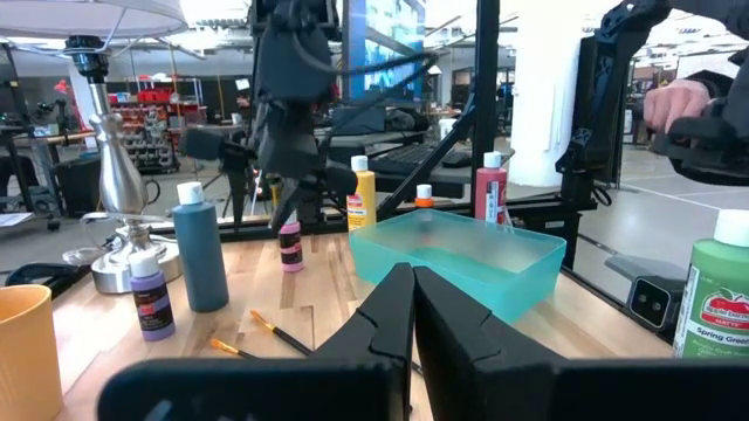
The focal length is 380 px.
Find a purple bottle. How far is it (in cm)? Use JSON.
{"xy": [146, 281], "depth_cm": 41.7}
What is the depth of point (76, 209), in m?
3.334
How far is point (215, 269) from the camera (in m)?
0.489
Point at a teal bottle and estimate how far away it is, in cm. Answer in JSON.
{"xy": [196, 223], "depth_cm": 45.9}
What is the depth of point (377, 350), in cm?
6.0
